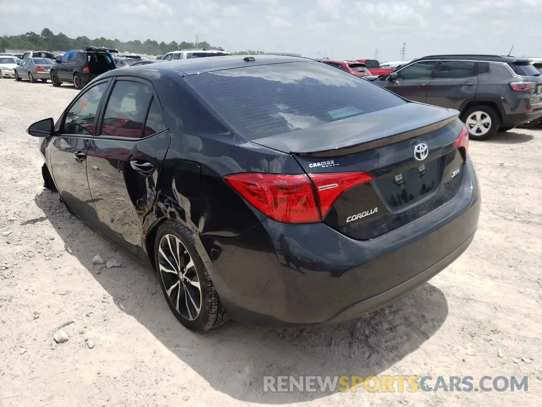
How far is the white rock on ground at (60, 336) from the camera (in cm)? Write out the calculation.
Endpoints: (53, 337), (69, 337)
True size ≈ 10.3 cm
Size in the image = 69 - 53 = 16 px
Focal length ≈ 440 px
Depth = focal length × true size / size in the image = 440 × 10.3 / 16 = 283.2 cm
